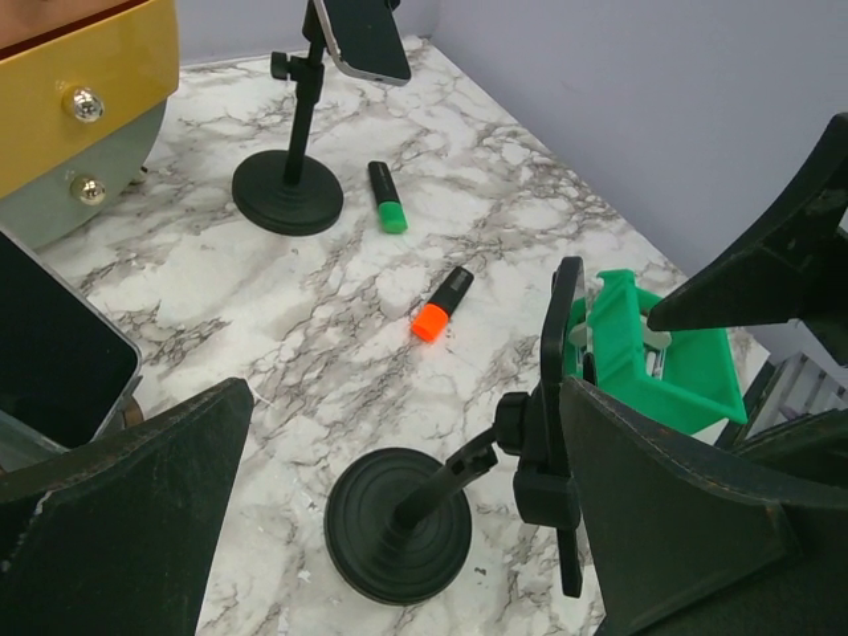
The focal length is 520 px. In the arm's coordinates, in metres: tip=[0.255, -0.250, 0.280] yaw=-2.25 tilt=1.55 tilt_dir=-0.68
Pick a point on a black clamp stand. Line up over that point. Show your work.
Black clamp stand: pixel (286, 192)
Going straight down, the gripper lands at: (289, 585)
Offset right in the image ≈ -0.065 m
Offset up in the image ≈ 0.348 m
Image right, in the arm's axes = (cos(yaw), sin(yaw)) = (cos(-2.25), sin(-2.25)) = (-0.628, -0.778)
Image up, in the arm's axes = (-sin(yaw), cos(yaw)) = (0.778, -0.628)
Move = offset right × image right + offset up × image up = -0.065 × (-0.628, -0.778) + 0.348 × (0.778, -0.628) = (0.312, -0.168) m
New position = tip + move = (0.255, -0.250) + (0.312, -0.168) = (0.567, -0.418) m
Distance to move = √(0.312² + (-0.168)²) = 0.354 m
Lined up before the move (within 0.02 m)? 0.354 ≥ 0.02, so no
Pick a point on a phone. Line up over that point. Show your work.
Phone: pixel (361, 29)
Going straight down, the gripper lands at: (289, 585)
Offset right in the image ≈ -0.031 m (measured parallel to the ground, though from here the point appears right of the landing spot)
Offset up in the image ≈ 0.304 m
Image right, in the arm's axes = (cos(yaw), sin(yaw)) = (cos(-2.25), sin(-2.25)) = (-0.628, -0.778)
Image up, in the arm's axes = (-sin(yaw), cos(yaw)) = (0.778, -0.628)
Move = offset right × image right + offset up × image up = -0.031 × (-0.628, -0.778) + 0.304 × (0.778, -0.628) = (0.256, -0.167) m
New position = tip + move = (0.255, -0.250) + (0.256, -0.167) = (0.511, -0.417) m
Distance to move = √(0.256² + (-0.167)²) = 0.306 m
Lined up before the move (within 0.02 m)? 0.306 ≥ 0.02, so no
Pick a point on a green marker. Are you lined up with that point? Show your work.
Green marker: pixel (390, 208)
Going straight down, the gripper lands at: (289, 585)
Offset right in the image ≈ 0.042 m
Offset up in the image ≈ 0.370 m
Image right, in the arm's axes = (cos(yaw), sin(yaw)) = (cos(-2.25), sin(-2.25)) = (-0.628, -0.778)
Image up, in the arm's axes = (-sin(yaw), cos(yaw)) = (0.778, -0.628)
Move = offset right × image right + offset up × image up = 0.042 × (-0.628, -0.778) + 0.370 × (0.778, -0.628) = (0.261, -0.265) m
New position = tip + move = (0.255, -0.250) + (0.261, -0.265) = (0.516, -0.515) m
Distance to move = √(0.261² + (-0.265)²) = 0.372 m
Lined up (within 0.02 m)? 0.372 ≥ 0.02, so no
